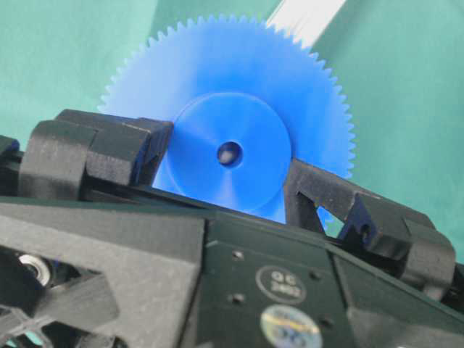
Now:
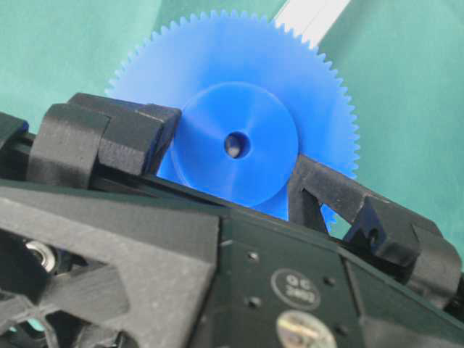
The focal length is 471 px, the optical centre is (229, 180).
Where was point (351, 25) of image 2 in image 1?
[345, 27]
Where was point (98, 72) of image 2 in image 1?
[96, 85]
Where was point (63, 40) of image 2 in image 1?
[58, 54]
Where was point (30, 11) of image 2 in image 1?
[23, 27]
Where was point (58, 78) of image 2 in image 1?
[56, 93]
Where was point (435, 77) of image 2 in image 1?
[430, 77]
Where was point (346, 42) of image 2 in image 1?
[340, 45]
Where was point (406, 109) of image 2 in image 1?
[402, 109]
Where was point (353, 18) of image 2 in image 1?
[347, 20]
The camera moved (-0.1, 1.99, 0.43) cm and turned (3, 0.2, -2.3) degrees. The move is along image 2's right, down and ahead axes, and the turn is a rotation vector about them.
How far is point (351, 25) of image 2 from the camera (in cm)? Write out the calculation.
In image 1: (345, 27)
Lens distortion: small
With the camera's turn undone = (345, 27) rotated by (-3, -0.2, 2.3) degrees = (347, 59)
Parallax in y = 59 - 25 = 34 px
Pixels from centre = 59 - 180 = -121 px
Depth = (focal length * move down - pixels from centre * move ahead) / parallax = (471 * 1.99 - (-121) * 0.43) / 34 = (937.29 - (-52.03)) / 34 = 989.32 / 34 = 29.1 cm
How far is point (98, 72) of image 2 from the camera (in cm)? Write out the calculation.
In image 1: (96, 85)
Lens distortion: small
With the camera's turn undone = (96, 85) rotated by (-3, -0.2, 2.3) degrees = (99, 105)
Parallax in y = 105 - 72 = 33 px
Pixels from centre = 105 - 180 = -75 px
Depth = (focal length * move down - pixels from centre * move ahead) / parallax = (471 * 1.99 - (-75) * 0.43) / 33 = (937.29 - (-32.25)) / 33 = 969.54 / 33 = 29.4 cm
